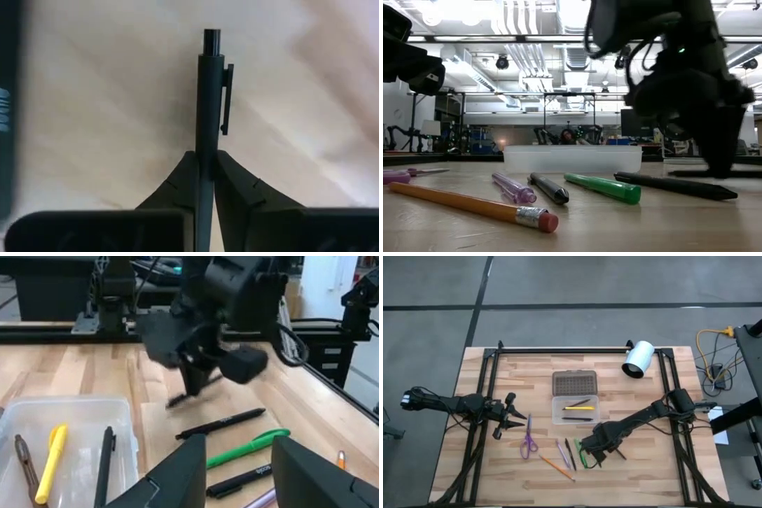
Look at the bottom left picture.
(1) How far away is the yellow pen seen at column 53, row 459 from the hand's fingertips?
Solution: ~11.1 inches
